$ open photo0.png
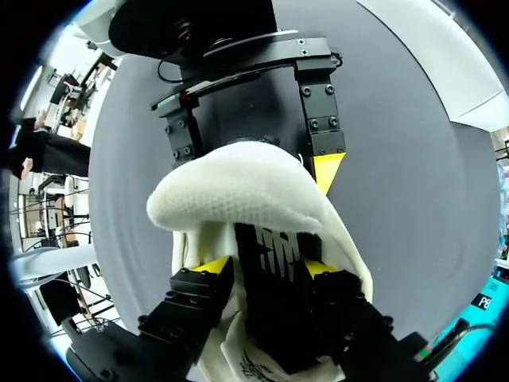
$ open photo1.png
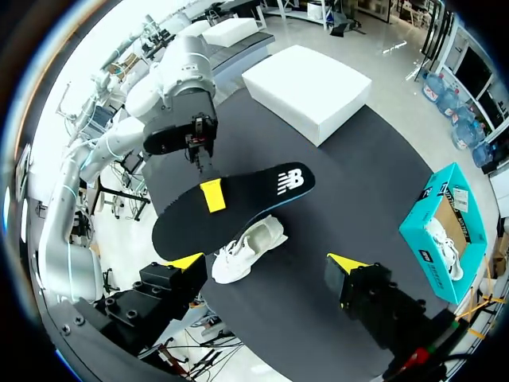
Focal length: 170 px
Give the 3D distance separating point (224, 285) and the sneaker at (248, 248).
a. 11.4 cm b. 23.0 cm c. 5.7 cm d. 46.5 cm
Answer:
b. 23.0 cm
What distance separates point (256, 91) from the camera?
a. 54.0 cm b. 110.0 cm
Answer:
a. 54.0 cm
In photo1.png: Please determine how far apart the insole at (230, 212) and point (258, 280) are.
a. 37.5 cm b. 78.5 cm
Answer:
a. 37.5 cm
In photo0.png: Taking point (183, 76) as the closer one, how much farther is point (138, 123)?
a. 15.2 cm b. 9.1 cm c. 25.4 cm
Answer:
b. 9.1 cm
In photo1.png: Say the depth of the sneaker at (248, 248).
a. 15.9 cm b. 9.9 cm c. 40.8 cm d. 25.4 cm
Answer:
c. 40.8 cm
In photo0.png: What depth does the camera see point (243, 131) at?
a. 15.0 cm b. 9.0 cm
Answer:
a. 15.0 cm
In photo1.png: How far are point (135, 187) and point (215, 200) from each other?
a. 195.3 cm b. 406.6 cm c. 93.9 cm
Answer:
a. 195.3 cm
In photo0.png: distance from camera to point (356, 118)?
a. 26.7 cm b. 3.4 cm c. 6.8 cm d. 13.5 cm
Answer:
d. 13.5 cm
